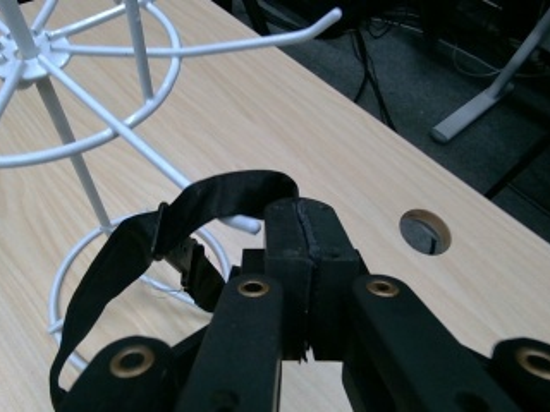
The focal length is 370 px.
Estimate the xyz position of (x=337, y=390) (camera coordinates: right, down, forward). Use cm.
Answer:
(4.5, 13.2, 26.8)

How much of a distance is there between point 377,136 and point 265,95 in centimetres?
13.5

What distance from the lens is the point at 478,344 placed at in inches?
11.87

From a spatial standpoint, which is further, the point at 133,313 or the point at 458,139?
the point at 458,139

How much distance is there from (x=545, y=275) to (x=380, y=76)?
1358mm

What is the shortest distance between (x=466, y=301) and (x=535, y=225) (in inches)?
43.79

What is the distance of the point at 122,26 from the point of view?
1.541ft

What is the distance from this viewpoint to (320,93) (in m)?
0.45

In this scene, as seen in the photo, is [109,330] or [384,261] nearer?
[109,330]

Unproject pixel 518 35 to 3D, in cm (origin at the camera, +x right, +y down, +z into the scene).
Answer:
(106.2, -74.9, 165.7)

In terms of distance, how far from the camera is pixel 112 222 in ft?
1.03

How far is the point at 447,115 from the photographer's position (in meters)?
1.46

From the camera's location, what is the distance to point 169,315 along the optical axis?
282mm

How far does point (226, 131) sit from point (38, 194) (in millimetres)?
186

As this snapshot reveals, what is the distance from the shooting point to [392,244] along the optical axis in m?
0.34

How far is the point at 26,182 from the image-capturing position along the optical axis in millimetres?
328

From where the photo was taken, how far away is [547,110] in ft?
5.07

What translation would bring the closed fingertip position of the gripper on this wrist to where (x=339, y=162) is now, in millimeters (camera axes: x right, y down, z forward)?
(61, -52, 277)

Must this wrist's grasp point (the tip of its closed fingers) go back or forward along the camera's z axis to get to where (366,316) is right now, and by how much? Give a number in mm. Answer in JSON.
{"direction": "back", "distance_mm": 48}

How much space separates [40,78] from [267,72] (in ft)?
1.18

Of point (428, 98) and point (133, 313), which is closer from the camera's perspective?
point (133, 313)

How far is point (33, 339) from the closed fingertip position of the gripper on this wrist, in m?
0.25

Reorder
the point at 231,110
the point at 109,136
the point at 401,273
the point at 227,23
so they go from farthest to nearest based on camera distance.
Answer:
the point at 227,23, the point at 231,110, the point at 401,273, the point at 109,136

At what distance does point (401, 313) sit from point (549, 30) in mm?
1608

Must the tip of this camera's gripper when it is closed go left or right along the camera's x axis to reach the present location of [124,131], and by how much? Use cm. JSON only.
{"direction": "left", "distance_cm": 5.1}

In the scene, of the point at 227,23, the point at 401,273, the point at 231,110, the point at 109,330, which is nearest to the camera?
the point at 109,330

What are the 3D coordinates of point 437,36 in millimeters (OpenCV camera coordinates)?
(737, -771, 1715)
